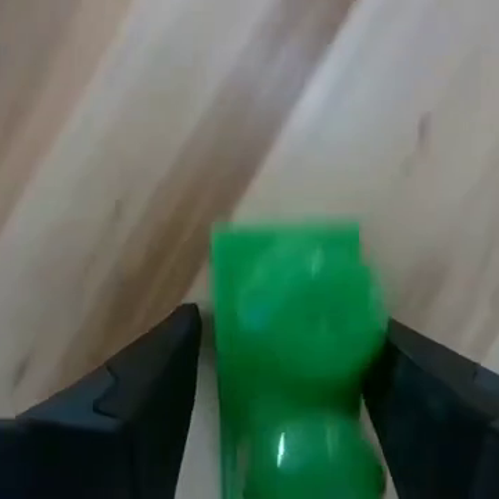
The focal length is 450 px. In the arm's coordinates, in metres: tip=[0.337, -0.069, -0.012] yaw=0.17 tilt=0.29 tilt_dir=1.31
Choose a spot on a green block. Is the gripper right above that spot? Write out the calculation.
Green block: at (290, 312)
Going straight down, the gripper lands at: (281, 331)
Offset right in the image ≈ -0.004 m
Offset up in the image ≈ 0.011 m
Image right, in the arm's axes = (cos(yaw), sin(yaw)) = (cos(0.17), sin(0.17)) = (0.986, 0.169)
Image up, in the arm's axes = (-sin(yaw), cos(yaw)) = (-0.169, 0.986)
Move = offset right × image right + offset up × image up = -0.004 × (0.986, 0.169) + 0.011 × (-0.169, 0.986) = (-0.006, 0.010) m
Goal = tip + move = (0.337, -0.069) + (-0.006, 0.010) = (0.331, -0.059) m
Distance to move = √((-0.006)² + 0.010²) = 0.012 m
Lined up (within 0.02 m)? 0.012 < 0.02, so yes
